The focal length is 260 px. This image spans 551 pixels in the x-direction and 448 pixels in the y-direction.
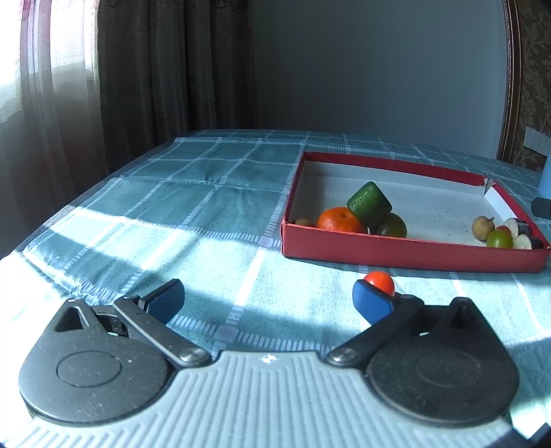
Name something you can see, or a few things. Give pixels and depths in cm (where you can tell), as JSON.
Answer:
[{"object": "small red tomato", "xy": [379, 281]}, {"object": "green tomato", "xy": [393, 226], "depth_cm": 20.6}, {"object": "cucumber chunk", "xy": [368, 203], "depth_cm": 19.9}, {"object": "box", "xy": [413, 252], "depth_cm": 18.6}]

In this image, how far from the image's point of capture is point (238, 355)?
0.201ft

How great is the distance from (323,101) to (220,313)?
3.913ft

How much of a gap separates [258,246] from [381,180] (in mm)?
223

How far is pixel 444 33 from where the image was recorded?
0.694 m

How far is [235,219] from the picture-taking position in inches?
10.74

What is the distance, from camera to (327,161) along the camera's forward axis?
355mm

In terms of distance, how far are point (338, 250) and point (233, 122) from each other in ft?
3.682

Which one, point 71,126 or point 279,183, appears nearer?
point 279,183

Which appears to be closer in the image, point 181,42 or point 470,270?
point 470,270

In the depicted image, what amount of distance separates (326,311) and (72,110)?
0.821 metres

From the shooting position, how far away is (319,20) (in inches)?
36.42

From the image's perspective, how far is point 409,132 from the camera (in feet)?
3.337

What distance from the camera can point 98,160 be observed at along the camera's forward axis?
0.650 m

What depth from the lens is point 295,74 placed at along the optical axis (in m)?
1.115

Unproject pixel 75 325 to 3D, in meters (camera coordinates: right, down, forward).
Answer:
(-0.078, 0.043, 0.075)

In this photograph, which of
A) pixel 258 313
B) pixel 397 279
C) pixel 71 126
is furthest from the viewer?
pixel 71 126

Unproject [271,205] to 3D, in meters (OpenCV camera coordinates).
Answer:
(0.002, -0.016, 0.297)
